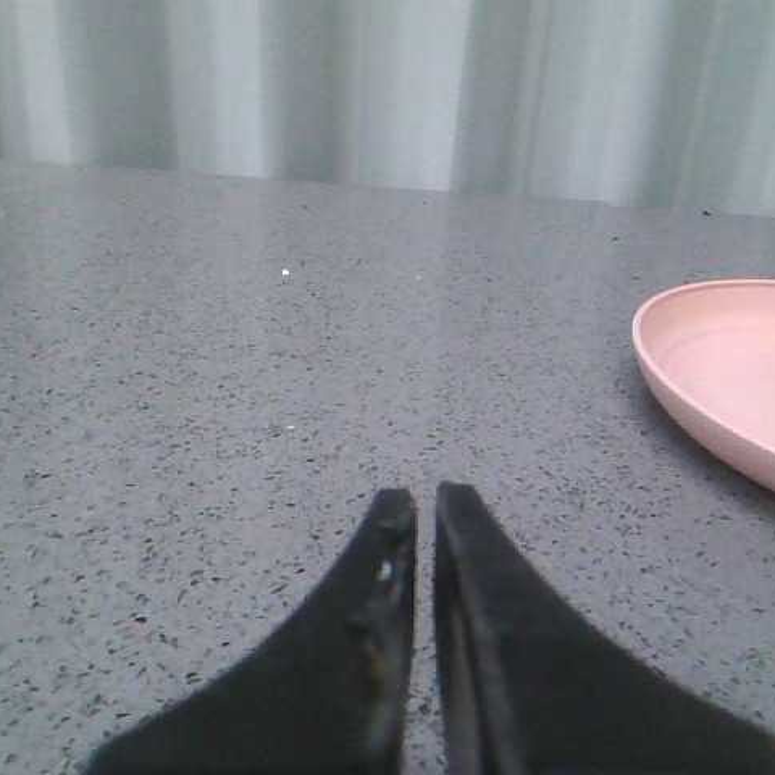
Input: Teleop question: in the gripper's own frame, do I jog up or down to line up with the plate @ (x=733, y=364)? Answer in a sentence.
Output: Shift down.
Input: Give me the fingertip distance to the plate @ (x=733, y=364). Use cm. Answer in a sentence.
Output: The plate @ (x=733, y=364) is 28.4 cm away.
